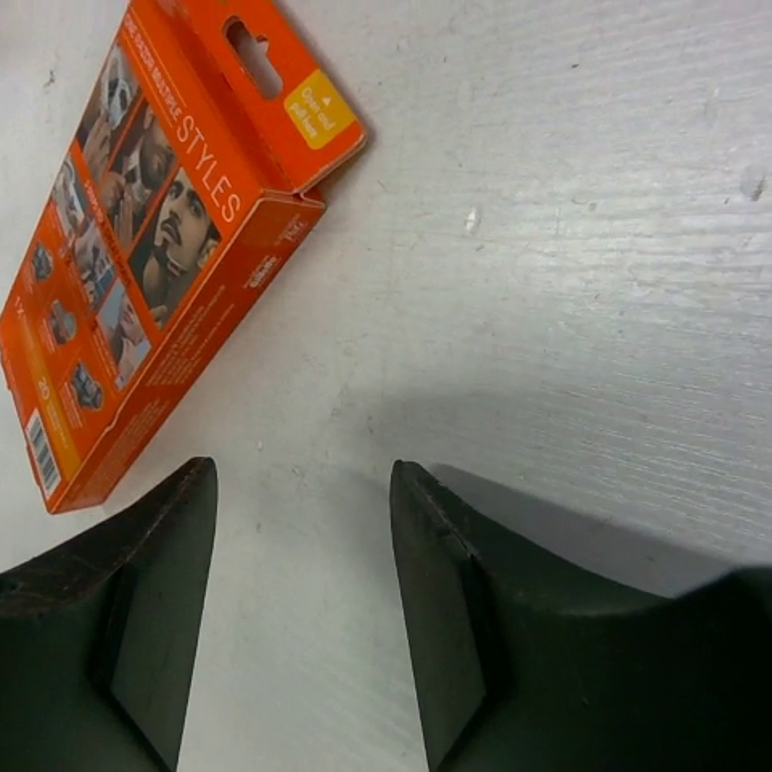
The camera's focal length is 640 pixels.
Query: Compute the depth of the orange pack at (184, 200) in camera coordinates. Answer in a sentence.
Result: The camera depth at the orange pack at (184, 200) is 0.180 metres.
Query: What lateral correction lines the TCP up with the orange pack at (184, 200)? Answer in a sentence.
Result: The off-center distance of the orange pack at (184, 200) from the gripper centerline is 0.031 metres to the left.
